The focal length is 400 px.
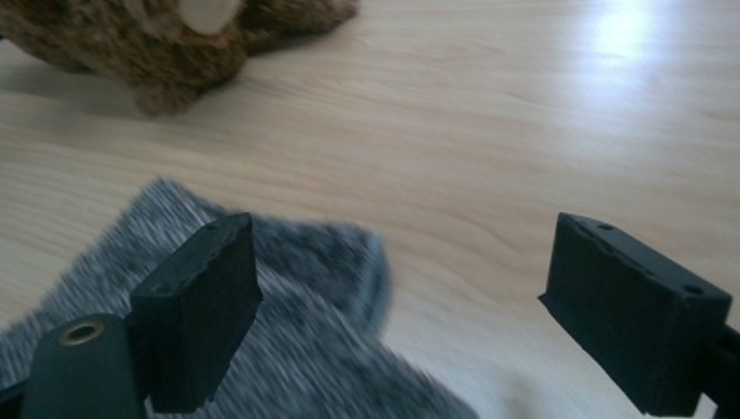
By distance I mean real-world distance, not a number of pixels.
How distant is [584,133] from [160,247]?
0.682ft

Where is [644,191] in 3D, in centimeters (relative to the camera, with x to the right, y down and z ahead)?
(12.1, -0.8, 17.3)

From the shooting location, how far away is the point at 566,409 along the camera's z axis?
12.3 cm

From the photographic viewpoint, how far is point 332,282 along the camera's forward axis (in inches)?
5.91

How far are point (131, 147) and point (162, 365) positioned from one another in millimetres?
240

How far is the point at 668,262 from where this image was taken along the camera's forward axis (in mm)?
72

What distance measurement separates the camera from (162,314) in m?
0.060

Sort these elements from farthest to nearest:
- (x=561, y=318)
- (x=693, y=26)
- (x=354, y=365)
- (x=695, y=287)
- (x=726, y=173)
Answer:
(x=693, y=26) > (x=726, y=173) > (x=354, y=365) > (x=561, y=318) > (x=695, y=287)

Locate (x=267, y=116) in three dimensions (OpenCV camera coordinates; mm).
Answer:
(-67, -60, 257)

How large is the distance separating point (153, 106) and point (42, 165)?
8.0 centimetres

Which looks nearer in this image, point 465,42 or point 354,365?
point 354,365

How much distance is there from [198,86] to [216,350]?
26.8 cm

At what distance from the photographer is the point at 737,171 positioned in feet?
0.569

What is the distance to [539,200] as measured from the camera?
179 mm

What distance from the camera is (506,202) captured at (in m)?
0.181

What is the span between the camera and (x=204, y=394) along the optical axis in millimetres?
67

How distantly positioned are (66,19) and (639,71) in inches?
14.30

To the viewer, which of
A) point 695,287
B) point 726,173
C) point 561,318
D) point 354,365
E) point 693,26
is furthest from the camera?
point 693,26

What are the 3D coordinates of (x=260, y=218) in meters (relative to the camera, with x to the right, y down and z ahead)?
(-0.046, 0.004, 0.166)

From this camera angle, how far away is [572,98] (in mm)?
223

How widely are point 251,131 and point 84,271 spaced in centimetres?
12.3

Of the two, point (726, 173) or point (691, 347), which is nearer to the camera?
point (691, 347)

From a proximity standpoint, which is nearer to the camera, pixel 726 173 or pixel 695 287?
pixel 695 287
